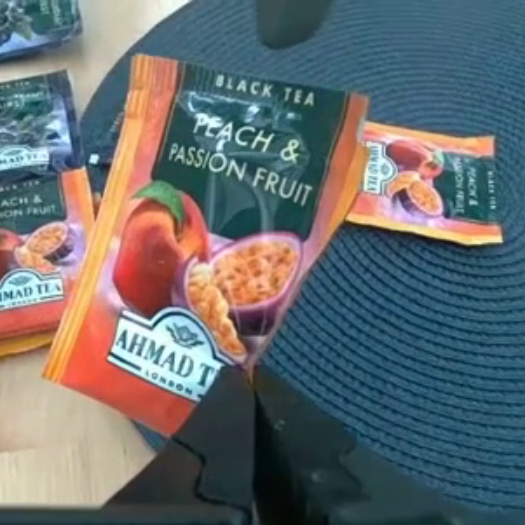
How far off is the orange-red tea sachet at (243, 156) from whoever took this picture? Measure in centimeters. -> Roughly 11.0 cm.
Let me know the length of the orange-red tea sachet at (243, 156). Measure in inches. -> 2.9 in end to end.
